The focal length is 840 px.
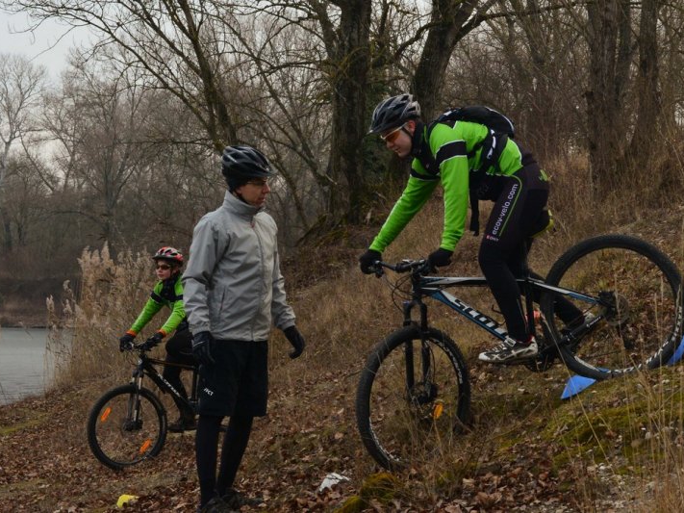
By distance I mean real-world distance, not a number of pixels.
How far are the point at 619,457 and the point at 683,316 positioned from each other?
1.29 meters

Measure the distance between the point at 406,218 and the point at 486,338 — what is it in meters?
2.95

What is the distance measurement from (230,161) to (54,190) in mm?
53254

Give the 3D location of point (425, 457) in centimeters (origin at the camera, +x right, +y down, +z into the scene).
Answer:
(46, 110, 459)

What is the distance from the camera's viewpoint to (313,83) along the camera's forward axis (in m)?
16.7

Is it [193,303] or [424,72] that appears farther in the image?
[424,72]

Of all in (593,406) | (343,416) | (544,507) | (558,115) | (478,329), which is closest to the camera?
(544,507)

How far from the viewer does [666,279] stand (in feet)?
16.4

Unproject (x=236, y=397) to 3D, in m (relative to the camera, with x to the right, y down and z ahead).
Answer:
(-0.62, 0.82, 4.90)

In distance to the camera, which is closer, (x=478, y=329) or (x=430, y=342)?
(x=430, y=342)

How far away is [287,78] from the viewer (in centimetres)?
1977

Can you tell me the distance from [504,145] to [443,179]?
0.51 metres

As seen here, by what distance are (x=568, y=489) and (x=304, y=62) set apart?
1367 cm

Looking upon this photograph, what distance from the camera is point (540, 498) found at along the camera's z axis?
3887 millimetres

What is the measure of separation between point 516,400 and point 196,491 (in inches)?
101

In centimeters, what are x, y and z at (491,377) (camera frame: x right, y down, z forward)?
(115, 94, 645)

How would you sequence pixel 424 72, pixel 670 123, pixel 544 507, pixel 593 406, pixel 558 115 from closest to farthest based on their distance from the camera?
pixel 544 507
pixel 593 406
pixel 670 123
pixel 558 115
pixel 424 72

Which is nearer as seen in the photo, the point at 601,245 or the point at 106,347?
the point at 601,245

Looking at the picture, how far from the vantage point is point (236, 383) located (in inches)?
192

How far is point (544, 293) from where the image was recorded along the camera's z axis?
16.8ft

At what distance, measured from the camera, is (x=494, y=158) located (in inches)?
199

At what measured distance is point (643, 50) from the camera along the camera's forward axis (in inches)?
454

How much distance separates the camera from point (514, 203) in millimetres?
4970
